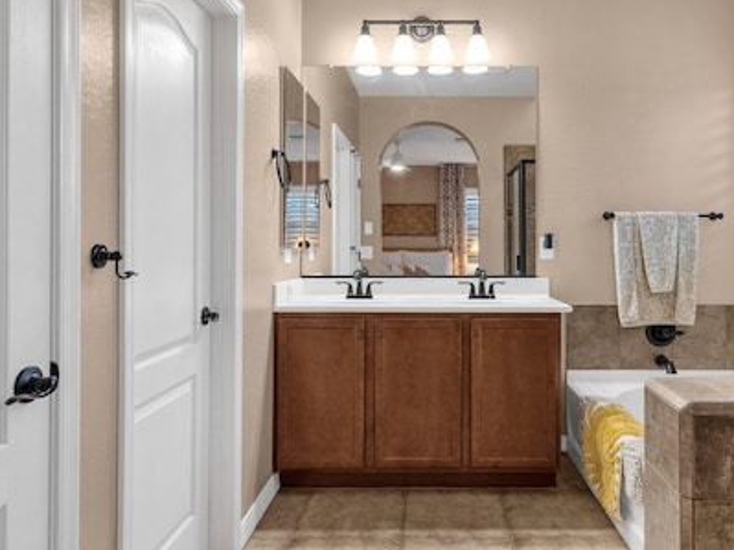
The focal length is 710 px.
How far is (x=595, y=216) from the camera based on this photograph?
3.72 metres

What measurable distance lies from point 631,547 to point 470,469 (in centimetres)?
82

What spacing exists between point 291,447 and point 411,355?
670mm

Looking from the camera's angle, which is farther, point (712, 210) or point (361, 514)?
point (712, 210)

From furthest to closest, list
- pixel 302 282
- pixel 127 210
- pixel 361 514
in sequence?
pixel 302 282, pixel 361 514, pixel 127 210

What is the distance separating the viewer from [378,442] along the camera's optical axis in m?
3.23

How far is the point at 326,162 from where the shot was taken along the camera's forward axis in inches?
144

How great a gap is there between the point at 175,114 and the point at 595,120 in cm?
236

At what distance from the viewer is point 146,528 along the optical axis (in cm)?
207

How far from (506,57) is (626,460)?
2152mm

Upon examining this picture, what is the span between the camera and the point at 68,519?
1.48 metres

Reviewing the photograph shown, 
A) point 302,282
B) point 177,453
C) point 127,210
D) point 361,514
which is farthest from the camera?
point 302,282

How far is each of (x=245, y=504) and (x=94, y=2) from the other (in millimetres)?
1913

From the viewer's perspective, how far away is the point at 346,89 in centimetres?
380

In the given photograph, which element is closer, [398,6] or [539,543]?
[539,543]

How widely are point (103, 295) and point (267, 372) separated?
60.7 inches

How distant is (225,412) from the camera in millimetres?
2573

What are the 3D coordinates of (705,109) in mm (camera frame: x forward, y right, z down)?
(3639, 1812, -885)

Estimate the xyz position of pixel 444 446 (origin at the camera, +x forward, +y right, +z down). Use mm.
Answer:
(3206, 350, 759)

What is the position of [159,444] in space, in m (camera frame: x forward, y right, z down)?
(2.15, -0.59, 0.49)

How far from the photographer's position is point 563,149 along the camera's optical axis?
3.70 m

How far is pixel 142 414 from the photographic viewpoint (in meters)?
2.02
